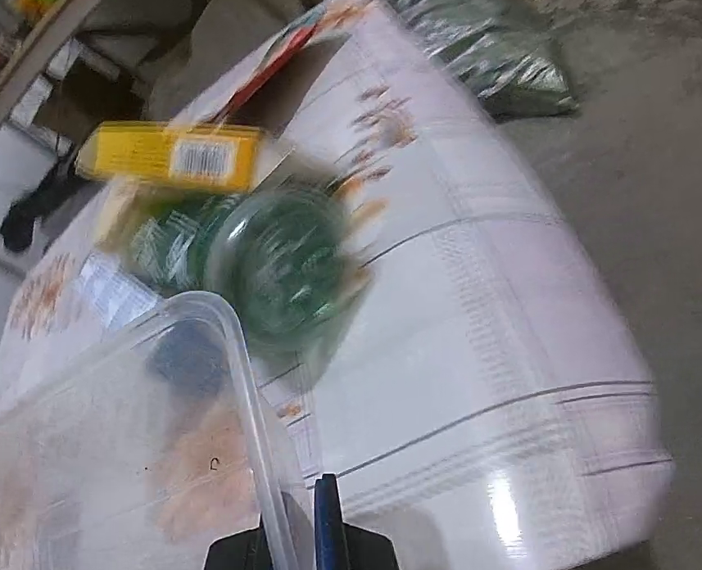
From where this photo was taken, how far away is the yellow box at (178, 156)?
about 25.0 cm
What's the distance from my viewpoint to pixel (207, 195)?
about 25.1 cm
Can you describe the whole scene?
A blurry, tilted view shows a table with a pale, patterned covering, standing over a grey floor. On it are a see-through container, a round green object and a yellow box with a barcode. Dark gripper tips reach in at the bottom edge, gripping the rim of the container.
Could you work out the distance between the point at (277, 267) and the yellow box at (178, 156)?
about 9.5 cm
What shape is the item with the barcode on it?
Rectangular, like a flat box
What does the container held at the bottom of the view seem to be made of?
It seems to be made of clear plastic.
